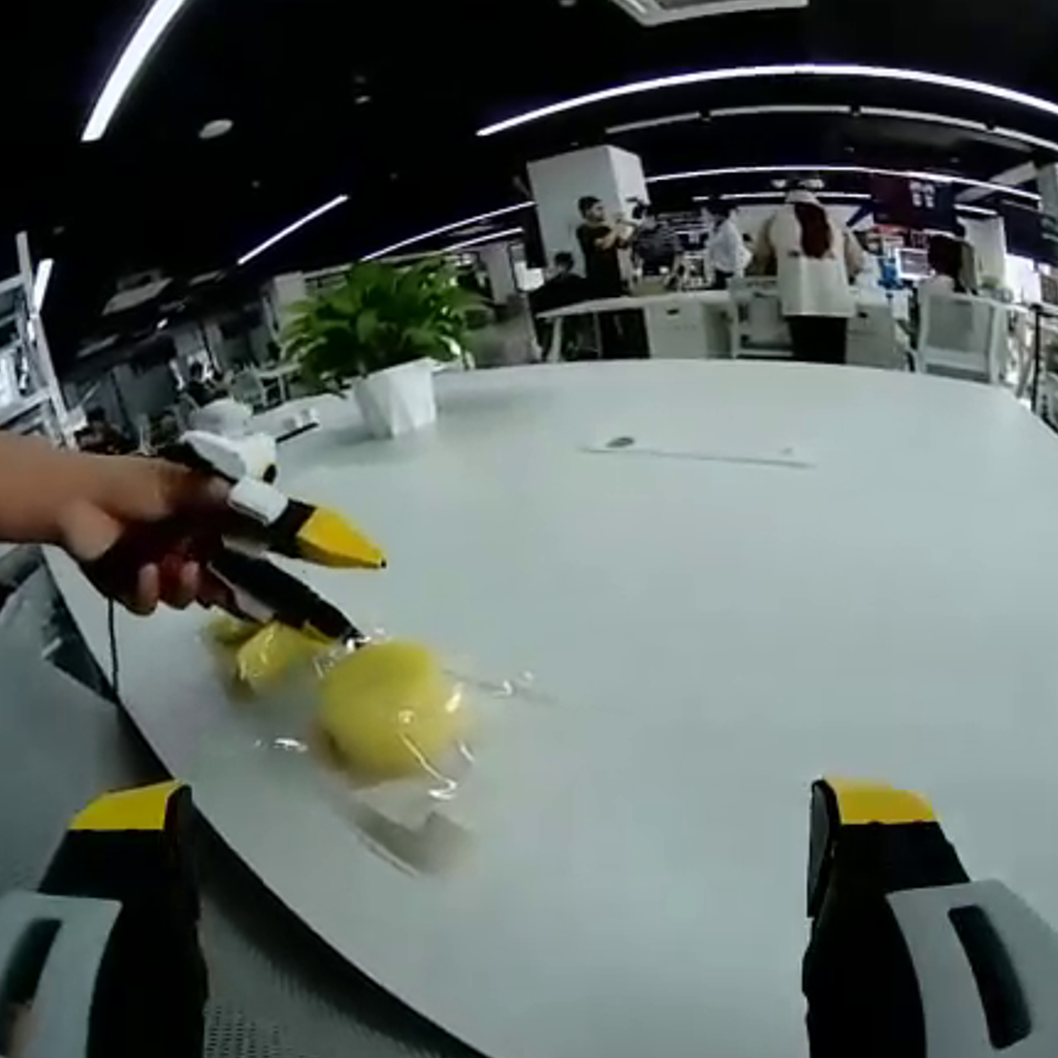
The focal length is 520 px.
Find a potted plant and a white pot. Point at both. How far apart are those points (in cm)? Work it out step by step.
Potted plant: at (370, 338), depth: about 76.0 cm
White pot: at (392, 399), depth: about 86.4 cm
Gap in the image plane: about 7.8 cm
Depth gap = 86.4 - 76.0 = 10.4 cm
Distance = sqrt(gap in the image plane^2 + depth gap^2) = sqrt(7.8^2 + 10.4^2) = 13.0 cm
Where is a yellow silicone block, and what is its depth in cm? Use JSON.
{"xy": [392, 714], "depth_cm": 25.2}
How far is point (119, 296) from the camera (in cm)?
433.0
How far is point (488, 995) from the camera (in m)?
0.152
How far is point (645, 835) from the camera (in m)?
0.205
